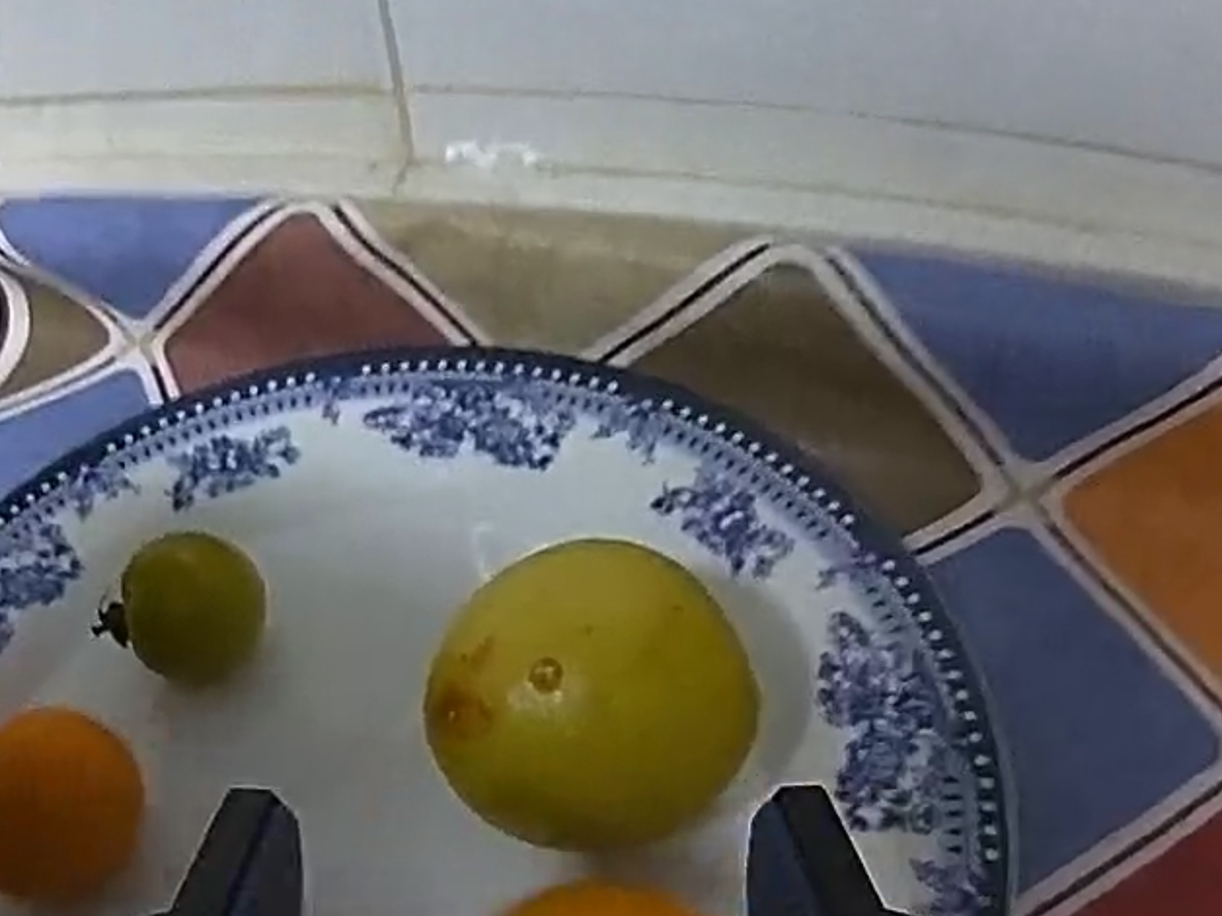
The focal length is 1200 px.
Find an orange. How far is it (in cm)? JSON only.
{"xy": [45, 809], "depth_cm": 18.0}
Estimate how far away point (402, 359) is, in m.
0.265
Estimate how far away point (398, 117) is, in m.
0.269
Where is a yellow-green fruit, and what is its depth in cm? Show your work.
Position in the image: (587, 704)
Opposite edges: (454, 790), (722, 612)
Size in pixels = sqrt((722 - 454)^2 + (790 - 612)^2) = 322 px
Actual size ≈ 4.7 cm
Distance from the camera = focal length * actual size / size in pixels = 1200 * 4.7 / 322 = 17.5 cm
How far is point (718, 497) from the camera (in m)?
0.231
